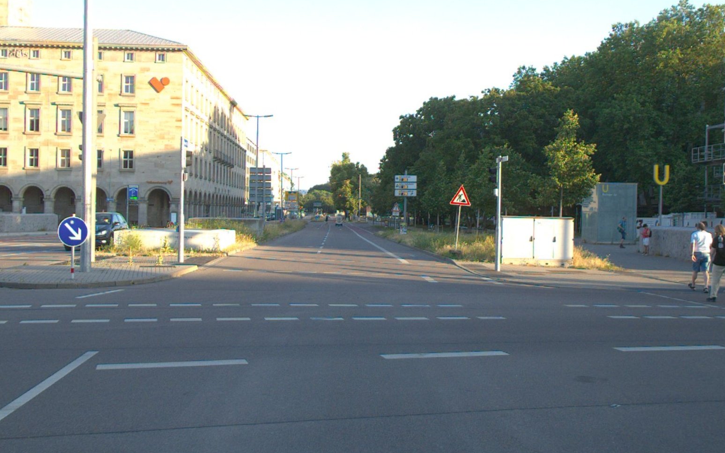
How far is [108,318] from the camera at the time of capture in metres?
11.7

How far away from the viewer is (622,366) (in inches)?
328

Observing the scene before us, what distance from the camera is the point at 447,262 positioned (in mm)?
29692

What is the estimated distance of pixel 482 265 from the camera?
28.1 metres

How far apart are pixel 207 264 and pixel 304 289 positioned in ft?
23.6

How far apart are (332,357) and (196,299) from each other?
22.1 ft

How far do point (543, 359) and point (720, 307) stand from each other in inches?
339

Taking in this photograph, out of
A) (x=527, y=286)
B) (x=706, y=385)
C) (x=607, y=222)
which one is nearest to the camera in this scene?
(x=706, y=385)

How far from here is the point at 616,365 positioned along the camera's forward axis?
330 inches

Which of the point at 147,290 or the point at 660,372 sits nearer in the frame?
the point at 660,372

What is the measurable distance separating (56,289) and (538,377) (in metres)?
11.1

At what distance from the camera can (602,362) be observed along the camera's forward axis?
8691 mm

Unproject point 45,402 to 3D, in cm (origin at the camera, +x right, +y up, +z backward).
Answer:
(-274, -145, -655)

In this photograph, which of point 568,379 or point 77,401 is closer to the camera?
point 77,401

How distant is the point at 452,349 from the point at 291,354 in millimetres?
2016

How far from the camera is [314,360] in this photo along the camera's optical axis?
8406mm

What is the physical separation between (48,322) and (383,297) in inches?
279

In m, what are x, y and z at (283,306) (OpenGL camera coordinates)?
(-1.46, -1.40, -14.00)

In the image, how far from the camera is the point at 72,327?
426 inches

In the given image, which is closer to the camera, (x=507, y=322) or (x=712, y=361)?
(x=712, y=361)

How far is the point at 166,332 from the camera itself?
10628 millimetres

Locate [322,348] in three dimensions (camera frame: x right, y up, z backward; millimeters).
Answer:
(-500, -1431, -9368)

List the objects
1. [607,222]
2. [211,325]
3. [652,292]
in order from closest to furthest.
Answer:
[211,325], [652,292], [607,222]
